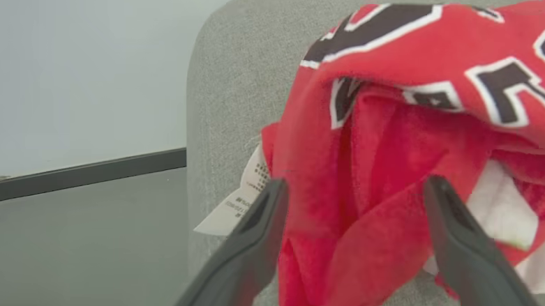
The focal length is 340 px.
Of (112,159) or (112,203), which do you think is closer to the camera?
(112,203)

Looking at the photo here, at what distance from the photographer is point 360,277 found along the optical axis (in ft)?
0.40

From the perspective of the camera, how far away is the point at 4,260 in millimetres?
541

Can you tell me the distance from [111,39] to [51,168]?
32.2 centimetres

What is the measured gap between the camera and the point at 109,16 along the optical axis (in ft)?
1.52

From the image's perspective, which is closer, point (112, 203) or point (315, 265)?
point (315, 265)

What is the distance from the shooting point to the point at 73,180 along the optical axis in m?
0.61

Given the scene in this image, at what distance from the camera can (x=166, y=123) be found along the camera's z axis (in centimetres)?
62.8

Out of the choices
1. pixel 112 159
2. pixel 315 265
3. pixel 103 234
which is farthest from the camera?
pixel 112 159

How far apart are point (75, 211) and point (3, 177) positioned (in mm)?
163

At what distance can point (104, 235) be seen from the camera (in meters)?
0.54

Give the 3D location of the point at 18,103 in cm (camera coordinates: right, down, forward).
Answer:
(-36.6, -7.1, 57.3)

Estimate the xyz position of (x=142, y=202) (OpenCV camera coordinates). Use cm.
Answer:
(-19.2, 7.6, 56.5)

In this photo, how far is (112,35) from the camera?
487 mm

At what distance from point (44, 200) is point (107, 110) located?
0.552ft

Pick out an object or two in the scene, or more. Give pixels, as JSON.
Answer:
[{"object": "red jersey", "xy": [449, 101]}]

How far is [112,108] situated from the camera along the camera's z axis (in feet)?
1.95

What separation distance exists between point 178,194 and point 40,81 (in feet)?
0.79
